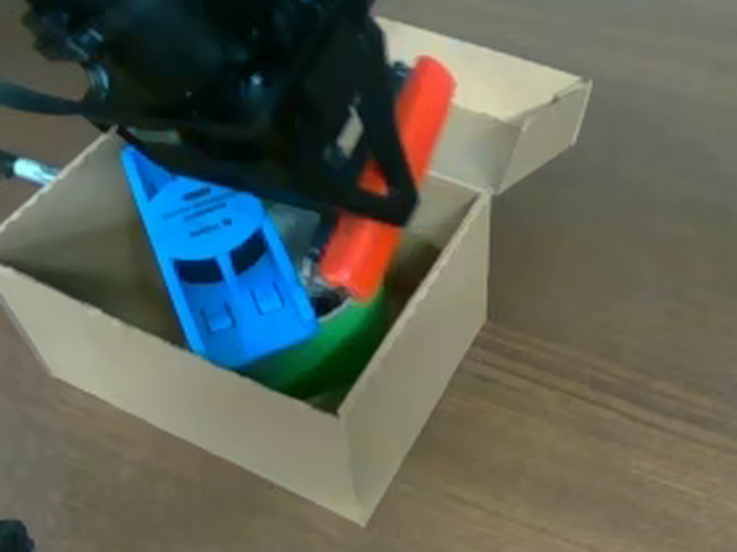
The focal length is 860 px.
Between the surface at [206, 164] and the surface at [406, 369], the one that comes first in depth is the surface at [206, 164].
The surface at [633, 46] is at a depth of 24.4 in.
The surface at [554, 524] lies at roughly 15.6 in from the camera.
